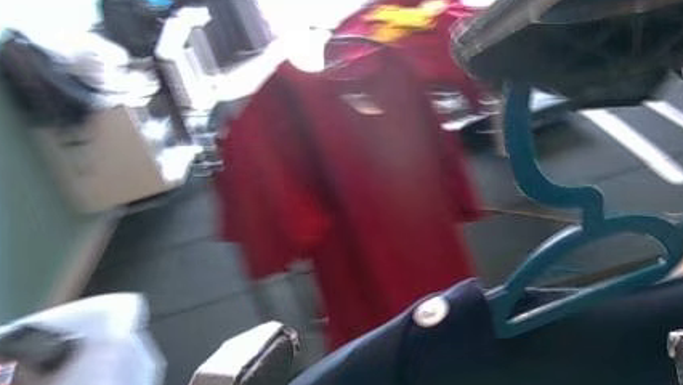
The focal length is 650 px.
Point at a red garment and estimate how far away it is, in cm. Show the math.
Pixel: (361, 193)
Opposite edges: (240, 243), (445, 133)
Span in the image = sqrt((445 - 240)^2 + (243 - 133)^2) = 233 px
True span: about 34.1 cm
Depth = focal length * true span / span in the image = 650 * 34.1 / 233 = 95.1 cm
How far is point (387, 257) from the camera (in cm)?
95.5
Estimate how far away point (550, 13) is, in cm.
14.3
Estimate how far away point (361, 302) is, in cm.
97.7
